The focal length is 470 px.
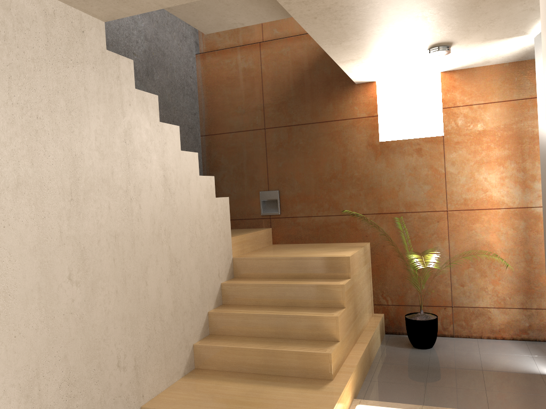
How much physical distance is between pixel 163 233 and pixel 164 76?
217 cm

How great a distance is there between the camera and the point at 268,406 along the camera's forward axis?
280cm

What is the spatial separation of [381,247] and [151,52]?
9.68 feet

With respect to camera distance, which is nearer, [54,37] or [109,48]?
[54,37]

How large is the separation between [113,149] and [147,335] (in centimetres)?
118

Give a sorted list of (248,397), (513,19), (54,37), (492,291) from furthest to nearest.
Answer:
(492,291), (513,19), (248,397), (54,37)

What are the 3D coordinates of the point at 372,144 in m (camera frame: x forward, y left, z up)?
(4.71, -0.99, 0.60)

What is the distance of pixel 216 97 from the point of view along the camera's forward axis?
530 centimetres

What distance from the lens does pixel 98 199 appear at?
104 inches

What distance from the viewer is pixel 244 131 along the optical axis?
5.20 metres

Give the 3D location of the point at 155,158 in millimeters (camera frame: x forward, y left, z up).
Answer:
(3176, 790, 310)

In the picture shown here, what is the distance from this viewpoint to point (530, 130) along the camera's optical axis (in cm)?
421

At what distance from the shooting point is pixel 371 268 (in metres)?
4.76

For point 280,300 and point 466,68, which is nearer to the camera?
point 280,300

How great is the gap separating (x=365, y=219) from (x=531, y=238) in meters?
1.48

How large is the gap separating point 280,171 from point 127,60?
2.40m

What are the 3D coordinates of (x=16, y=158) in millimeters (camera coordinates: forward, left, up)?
(2161, 1171, 208)

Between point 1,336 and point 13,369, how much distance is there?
0.54ft

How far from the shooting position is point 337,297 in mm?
3617

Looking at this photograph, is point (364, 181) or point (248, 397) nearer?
point (248, 397)

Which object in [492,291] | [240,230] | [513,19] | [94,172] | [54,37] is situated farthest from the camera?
[240,230]

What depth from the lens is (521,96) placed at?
423cm

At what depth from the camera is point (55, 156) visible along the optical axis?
2.37 m
